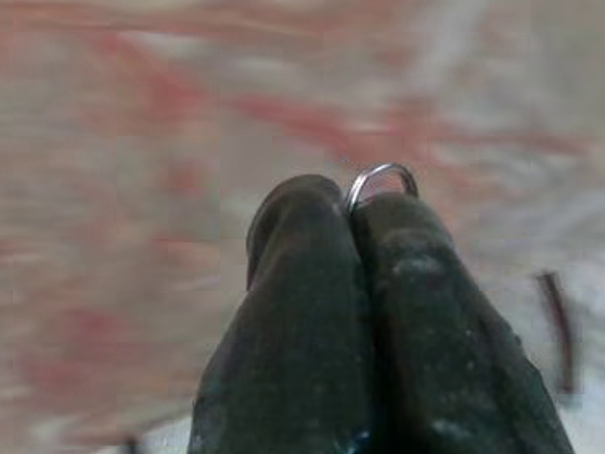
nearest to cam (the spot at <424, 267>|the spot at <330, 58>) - The spot at <424, 267>.
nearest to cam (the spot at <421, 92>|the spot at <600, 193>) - The spot at <421, 92>.
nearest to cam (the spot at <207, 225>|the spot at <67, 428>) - The spot at <207, 225>.
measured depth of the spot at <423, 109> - 37.3 centimetres.
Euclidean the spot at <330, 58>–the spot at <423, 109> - 7.6 centimetres.
